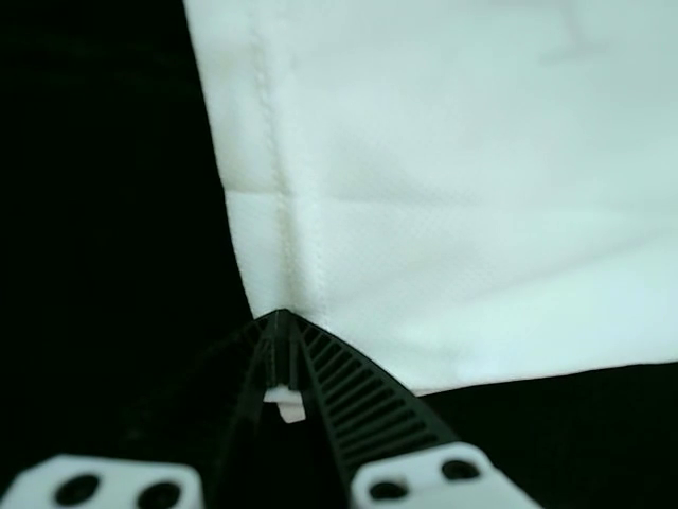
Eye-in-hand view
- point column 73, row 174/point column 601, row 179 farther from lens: point column 601, row 179
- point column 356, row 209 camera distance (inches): 5.3
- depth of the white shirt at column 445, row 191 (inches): 5.4
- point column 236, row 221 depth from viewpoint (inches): 5.3
